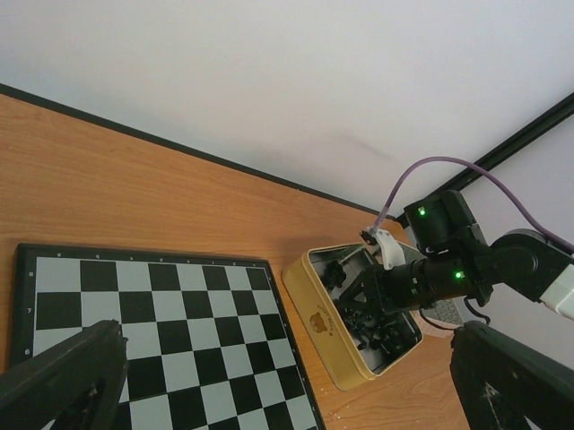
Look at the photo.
[request] what depth is pixel (37, 56) at
[reply] 16.0 inches.
[request] pixel (42, 197) or pixel (573, 158) nearer to camera
[reply] Pixel (42, 197).
[request] What's the distance to pixel (316, 324) from the camera position?
[reply] 18.2 inches.
[request] Find the distance between pixel (33, 184) and the camera.
[reply] 13.7 inches.
[request] Where along the depth axis is pixel (278, 309), counting from the camera?
[reply] 17.3 inches.
